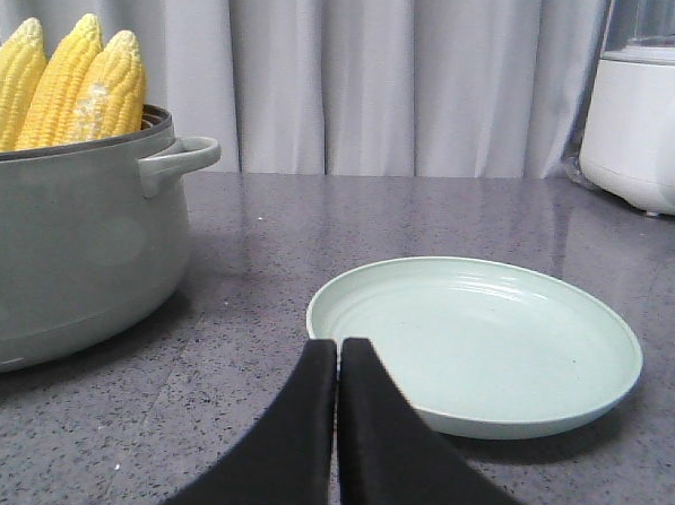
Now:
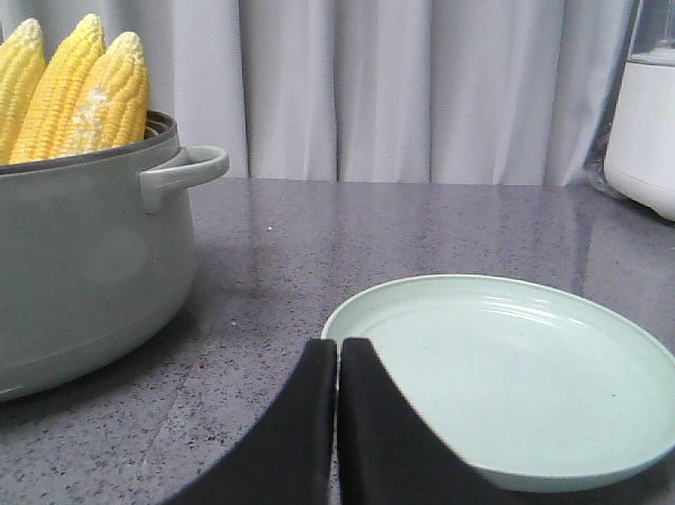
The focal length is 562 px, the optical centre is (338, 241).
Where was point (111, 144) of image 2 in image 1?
[110, 134]
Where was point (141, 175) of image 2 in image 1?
[140, 162]
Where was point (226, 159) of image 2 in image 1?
[218, 149]
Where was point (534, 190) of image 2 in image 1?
[513, 182]
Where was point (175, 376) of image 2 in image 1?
[173, 349]
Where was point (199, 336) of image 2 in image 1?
[194, 314]
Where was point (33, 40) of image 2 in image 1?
[34, 38]
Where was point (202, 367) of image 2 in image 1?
[198, 341]
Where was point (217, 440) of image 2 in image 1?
[212, 402]
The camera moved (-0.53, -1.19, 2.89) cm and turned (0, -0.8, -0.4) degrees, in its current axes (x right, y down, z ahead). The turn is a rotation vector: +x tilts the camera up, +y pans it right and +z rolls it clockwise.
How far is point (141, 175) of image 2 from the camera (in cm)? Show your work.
Match in image 1: (140, 162)
Lens distortion: small
With the camera's turn undone = (140, 162) rotated by (0, 0.8, 0.4) degrees = (149, 161)
Parallax in y = 161 - 175 = -14 px
Pixels from centre = 161 - 241 = -80 px
Depth = (focal length * move down - pixels from centre * move ahead) / parallax = (562 * (-1.19) - (-80) * 2.89) / (-14) = (-668.78 - (-231.2)) / (-14) = -437.58 / (-14) = 31.3 cm
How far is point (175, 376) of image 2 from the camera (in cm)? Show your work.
Match in image 1: (173, 349)
Lens distortion: small
With the camera's turn undone = (173, 349) rotated by (0, 0.8, 0.4) degrees = (181, 347)
Parallax in y = 347 - 376 = -29 px
Pixels from centre = 347 - 241 = 106 px
Depth = (focal length * move down - pixels from centre * move ahead) / parallax = (562 * (-1.19) - 106 * 2.89) / (-29) = (-668.78 - 306.34) / (-29) = -975.12 / (-29) = 33.6 cm
